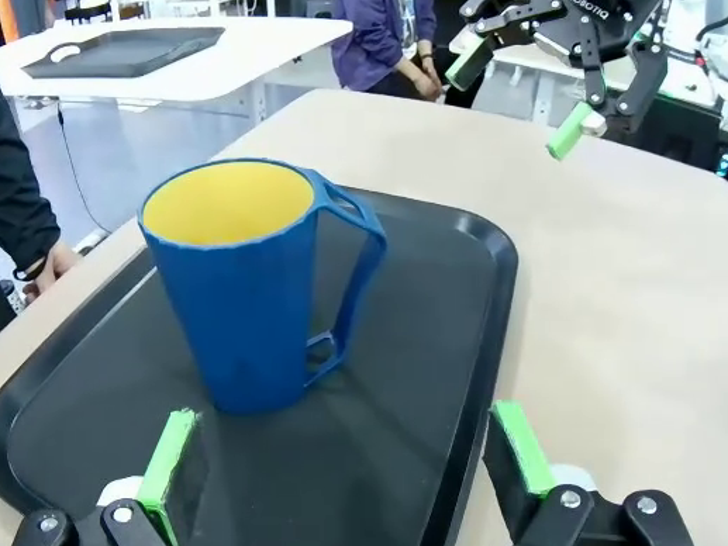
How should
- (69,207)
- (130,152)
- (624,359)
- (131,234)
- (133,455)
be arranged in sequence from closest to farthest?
(133,455), (624,359), (131,234), (69,207), (130,152)

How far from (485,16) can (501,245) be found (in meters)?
0.175

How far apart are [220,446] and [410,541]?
0.108 m

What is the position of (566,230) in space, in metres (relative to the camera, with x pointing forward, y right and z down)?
(0.422, 0.177, -0.038)

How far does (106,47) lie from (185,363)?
97.1 centimetres

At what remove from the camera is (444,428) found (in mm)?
261

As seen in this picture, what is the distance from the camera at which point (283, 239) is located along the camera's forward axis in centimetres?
19.7

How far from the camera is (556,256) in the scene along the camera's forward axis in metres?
0.391

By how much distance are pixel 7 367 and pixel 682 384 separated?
0.450 metres

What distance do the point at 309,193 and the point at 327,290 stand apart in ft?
0.443

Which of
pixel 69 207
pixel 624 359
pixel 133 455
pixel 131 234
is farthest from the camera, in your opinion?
pixel 69 207

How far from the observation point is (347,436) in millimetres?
256

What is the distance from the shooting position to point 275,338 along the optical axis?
23.0 centimetres

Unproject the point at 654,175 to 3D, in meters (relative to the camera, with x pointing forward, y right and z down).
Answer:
(0.524, 0.340, -0.115)

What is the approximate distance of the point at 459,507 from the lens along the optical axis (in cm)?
21.3

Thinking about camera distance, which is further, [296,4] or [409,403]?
[296,4]

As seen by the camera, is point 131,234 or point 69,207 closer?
point 131,234

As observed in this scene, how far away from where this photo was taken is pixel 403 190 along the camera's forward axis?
465mm

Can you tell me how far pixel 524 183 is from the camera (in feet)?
1.587

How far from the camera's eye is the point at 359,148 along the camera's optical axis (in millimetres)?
536

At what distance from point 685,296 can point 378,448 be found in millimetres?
283

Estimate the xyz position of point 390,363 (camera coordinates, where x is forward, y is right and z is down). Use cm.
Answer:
(29.6, 1.6, 5.3)

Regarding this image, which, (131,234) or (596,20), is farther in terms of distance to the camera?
(131,234)
